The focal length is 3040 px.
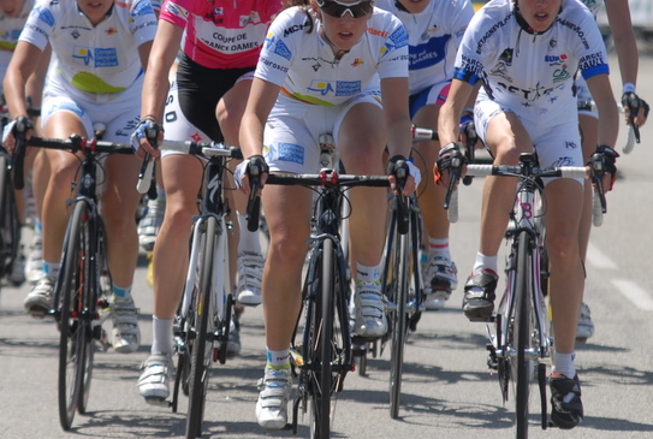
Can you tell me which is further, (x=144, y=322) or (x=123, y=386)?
(x=144, y=322)

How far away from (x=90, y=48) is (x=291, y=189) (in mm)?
3007

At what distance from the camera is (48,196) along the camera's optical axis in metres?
14.9

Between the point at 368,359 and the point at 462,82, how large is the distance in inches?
145

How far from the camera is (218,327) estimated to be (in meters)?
13.2

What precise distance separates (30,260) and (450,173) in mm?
6335

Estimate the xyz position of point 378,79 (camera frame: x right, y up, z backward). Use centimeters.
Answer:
(24, 64, -1384)

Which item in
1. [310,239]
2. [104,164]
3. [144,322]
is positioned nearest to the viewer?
[310,239]

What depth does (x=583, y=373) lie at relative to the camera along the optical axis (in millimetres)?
15969

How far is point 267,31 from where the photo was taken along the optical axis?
45.1 ft

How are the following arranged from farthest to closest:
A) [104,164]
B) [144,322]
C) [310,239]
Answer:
[144,322] → [104,164] → [310,239]

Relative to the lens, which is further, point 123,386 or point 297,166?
point 123,386

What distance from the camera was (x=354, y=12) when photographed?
1261cm

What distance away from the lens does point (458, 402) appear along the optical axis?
49.0 feet

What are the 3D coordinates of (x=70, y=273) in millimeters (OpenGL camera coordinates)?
(-1135, -240, -13479)

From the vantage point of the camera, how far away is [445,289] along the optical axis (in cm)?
1676

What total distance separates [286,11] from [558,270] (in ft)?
5.26

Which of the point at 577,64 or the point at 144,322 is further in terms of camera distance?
the point at 144,322

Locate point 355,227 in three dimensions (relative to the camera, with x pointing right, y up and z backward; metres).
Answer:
(0.13, -0.04, -13.27)

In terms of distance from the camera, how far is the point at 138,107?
51.6 ft

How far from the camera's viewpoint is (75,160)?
583 inches

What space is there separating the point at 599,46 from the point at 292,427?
2.21 m

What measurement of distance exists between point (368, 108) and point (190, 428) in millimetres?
1670
